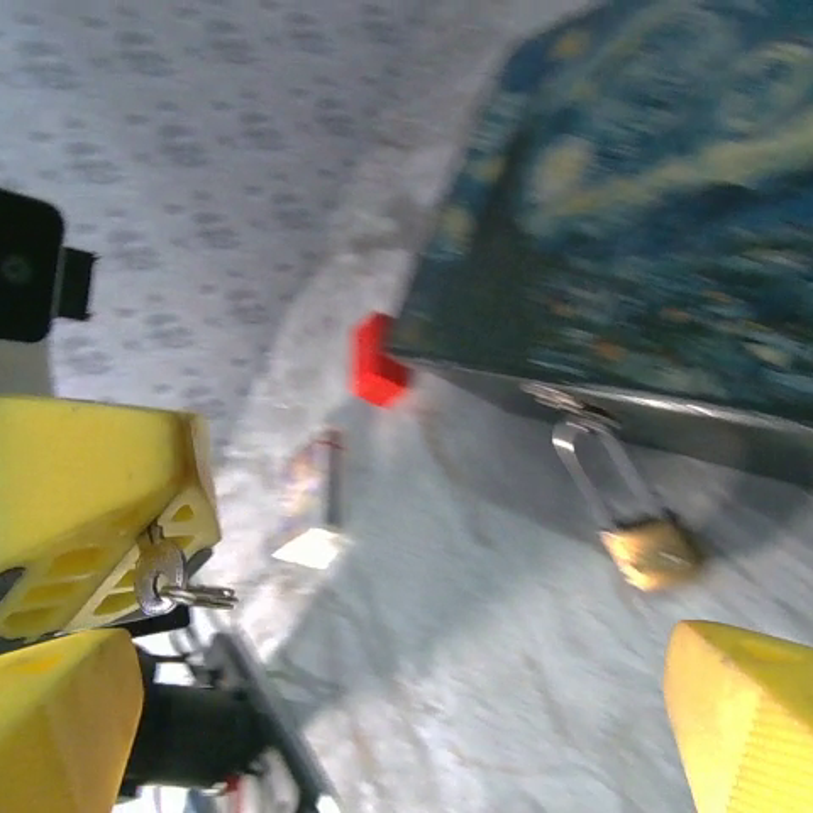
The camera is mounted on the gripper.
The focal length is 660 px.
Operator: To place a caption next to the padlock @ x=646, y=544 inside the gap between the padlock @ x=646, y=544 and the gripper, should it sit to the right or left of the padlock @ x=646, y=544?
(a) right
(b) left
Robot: b
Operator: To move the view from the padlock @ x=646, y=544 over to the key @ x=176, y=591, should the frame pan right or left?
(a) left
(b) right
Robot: a
